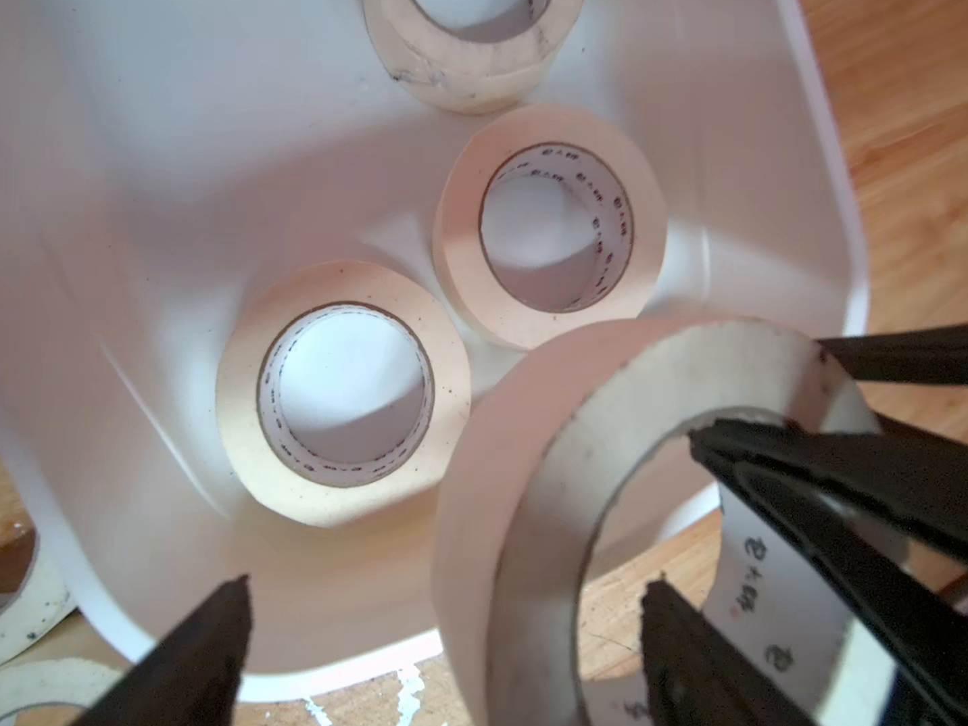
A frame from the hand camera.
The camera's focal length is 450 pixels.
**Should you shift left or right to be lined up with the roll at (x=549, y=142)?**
Right, no doubt.

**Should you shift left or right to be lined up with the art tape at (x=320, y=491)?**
Left, no doubt.

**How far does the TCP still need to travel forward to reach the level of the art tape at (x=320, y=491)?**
74 millimeters ahead.

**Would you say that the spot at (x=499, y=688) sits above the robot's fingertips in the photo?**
No.

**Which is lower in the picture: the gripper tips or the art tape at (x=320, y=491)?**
In the picture, the gripper tips appear lower than the art tape at (x=320, y=491).

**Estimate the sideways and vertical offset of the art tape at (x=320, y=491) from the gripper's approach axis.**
Go 46 millimeters left and 42 millimeters down.

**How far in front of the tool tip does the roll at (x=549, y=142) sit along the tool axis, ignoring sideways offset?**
148 millimeters from the fingertips.

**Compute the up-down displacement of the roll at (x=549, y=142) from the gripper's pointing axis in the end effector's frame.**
Estimate: 73 millimeters up.

